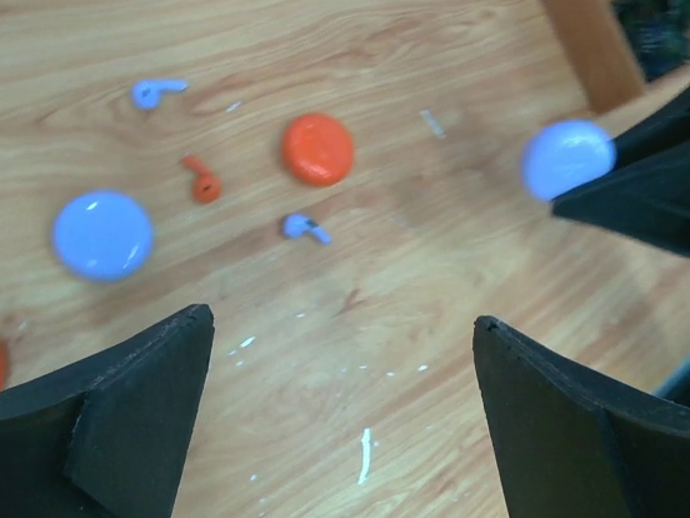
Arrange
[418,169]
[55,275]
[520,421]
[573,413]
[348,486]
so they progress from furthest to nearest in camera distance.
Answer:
[418,169] > [348,486] > [55,275] > [520,421] > [573,413]

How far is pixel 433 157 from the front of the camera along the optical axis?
0.379m

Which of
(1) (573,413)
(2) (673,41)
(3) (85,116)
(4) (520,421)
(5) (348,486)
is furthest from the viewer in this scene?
(2) (673,41)

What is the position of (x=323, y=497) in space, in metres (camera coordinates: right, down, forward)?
(-0.013, 0.146, 0.298)

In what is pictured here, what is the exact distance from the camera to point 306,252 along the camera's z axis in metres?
0.321

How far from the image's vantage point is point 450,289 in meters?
0.363

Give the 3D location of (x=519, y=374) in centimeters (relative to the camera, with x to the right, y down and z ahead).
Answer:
(3.9, 2.6, 10.9)

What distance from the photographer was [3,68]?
26.6cm

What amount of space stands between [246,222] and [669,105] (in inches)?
9.94

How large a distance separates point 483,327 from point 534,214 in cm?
30.3

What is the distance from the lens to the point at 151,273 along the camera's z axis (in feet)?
0.918

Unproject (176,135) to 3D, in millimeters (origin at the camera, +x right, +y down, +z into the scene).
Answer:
(-104, -76, 300)

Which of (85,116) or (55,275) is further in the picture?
(85,116)

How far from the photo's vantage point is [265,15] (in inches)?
13.38

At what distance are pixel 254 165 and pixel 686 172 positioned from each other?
0.243 metres

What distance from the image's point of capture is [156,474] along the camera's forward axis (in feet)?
0.356

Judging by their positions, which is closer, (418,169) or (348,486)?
(348,486)

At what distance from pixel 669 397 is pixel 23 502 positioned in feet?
1.679

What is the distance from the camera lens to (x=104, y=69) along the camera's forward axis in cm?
28.8

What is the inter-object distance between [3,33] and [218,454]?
0.874 ft

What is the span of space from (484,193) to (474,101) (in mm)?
79

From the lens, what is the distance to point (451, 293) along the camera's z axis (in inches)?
14.29
